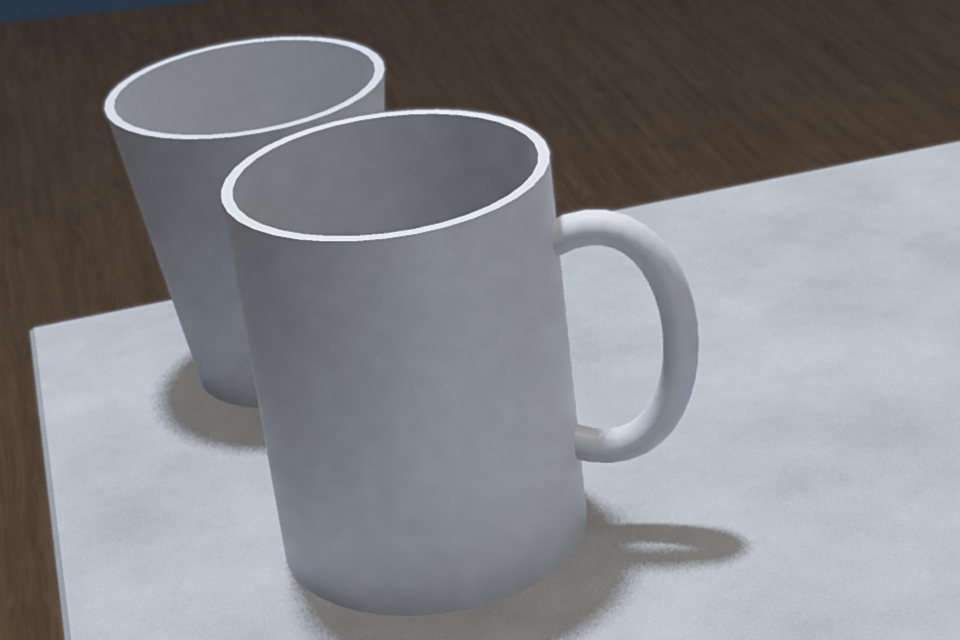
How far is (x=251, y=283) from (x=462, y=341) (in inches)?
2.33

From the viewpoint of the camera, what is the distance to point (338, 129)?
24.27 inches

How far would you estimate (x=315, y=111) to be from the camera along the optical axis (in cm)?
73.4

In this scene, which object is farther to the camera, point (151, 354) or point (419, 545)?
point (151, 354)

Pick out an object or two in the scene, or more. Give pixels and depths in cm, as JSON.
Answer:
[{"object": "mug", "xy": [429, 355], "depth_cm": 55.6}]

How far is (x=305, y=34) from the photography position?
11.573 feet

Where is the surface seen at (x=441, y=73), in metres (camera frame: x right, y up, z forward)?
(-0.059, 0.380, 3.284)

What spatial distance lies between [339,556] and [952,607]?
0.17m

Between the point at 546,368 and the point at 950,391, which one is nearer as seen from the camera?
the point at 546,368

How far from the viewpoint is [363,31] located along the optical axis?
3.51 meters

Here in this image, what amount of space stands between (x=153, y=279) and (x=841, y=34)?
116.5cm

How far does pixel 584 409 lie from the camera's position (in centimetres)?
68.6

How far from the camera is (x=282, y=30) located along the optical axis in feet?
11.68

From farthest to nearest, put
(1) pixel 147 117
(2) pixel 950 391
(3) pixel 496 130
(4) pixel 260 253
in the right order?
(1) pixel 147 117
(2) pixel 950 391
(3) pixel 496 130
(4) pixel 260 253

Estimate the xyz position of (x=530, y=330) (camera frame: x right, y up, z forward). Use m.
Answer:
(0.014, -0.003, 0.570)

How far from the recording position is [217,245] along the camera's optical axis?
67.6 cm

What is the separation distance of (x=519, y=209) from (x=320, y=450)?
0.09m

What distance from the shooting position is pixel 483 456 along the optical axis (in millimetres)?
573
